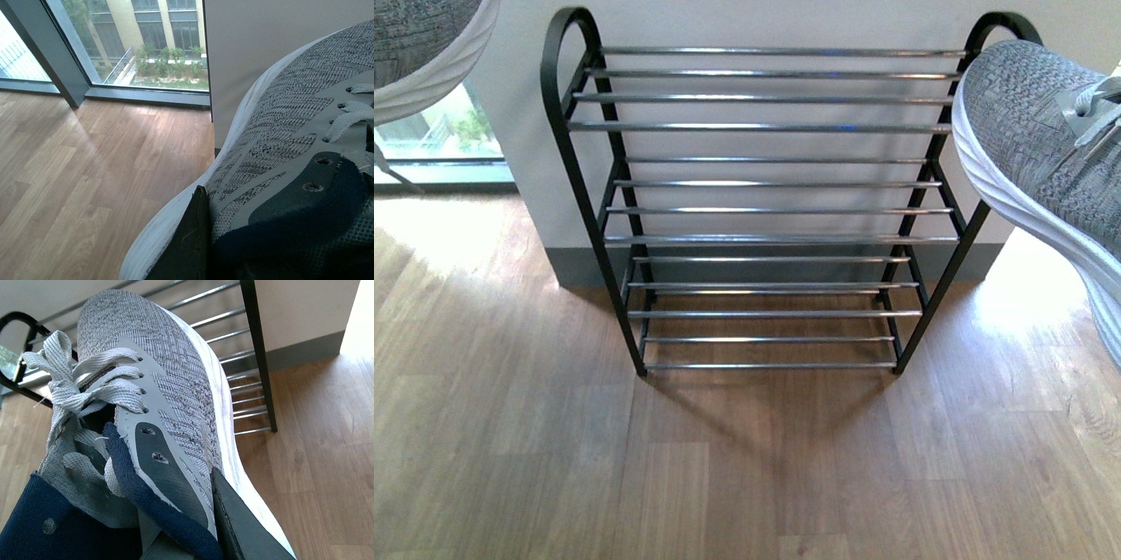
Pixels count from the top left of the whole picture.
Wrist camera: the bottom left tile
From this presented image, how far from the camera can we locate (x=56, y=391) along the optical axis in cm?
9.9

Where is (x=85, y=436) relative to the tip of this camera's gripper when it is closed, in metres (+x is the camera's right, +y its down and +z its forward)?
(-0.052, -0.016, 0.000)

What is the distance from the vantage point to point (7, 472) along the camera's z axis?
1010mm

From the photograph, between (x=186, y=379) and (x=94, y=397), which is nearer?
(x=94, y=397)

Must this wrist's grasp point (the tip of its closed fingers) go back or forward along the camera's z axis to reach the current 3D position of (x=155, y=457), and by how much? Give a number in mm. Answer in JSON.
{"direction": "back", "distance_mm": 28}

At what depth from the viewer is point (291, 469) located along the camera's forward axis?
2.047 feet

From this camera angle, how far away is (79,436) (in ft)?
0.332

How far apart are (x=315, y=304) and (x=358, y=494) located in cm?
45.7

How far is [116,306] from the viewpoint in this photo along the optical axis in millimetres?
151

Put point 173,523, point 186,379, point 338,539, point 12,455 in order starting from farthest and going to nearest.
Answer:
point 12,455, point 338,539, point 186,379, point 173,523

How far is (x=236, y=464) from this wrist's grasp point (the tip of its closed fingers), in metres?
0.035

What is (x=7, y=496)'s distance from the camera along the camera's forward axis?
946 mm

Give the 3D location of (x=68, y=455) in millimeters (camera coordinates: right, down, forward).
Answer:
(-50, 14, 98)

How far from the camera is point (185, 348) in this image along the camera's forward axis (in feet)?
0.444

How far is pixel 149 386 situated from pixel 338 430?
26.27 inches

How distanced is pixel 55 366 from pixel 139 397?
0.051 m

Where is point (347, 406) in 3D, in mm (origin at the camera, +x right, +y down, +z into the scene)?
(438, -45, 633)

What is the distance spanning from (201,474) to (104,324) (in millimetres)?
116

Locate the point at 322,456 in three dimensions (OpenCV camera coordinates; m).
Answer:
(0.357, 0.091, 0.608)

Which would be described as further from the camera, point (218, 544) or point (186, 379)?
point (186, 379)

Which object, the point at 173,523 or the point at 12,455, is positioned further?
the point at 12,455

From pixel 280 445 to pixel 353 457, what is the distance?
0.575ft

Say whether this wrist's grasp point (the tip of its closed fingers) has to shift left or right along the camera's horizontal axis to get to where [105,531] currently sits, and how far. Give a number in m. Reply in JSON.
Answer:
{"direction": "left", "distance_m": 0.045}

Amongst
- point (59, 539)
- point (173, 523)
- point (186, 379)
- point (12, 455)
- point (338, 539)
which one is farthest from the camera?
point (12, 455)

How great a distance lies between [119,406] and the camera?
8.7 centimetres

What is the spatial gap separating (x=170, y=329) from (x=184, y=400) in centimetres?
5.7

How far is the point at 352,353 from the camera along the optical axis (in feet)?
2.240
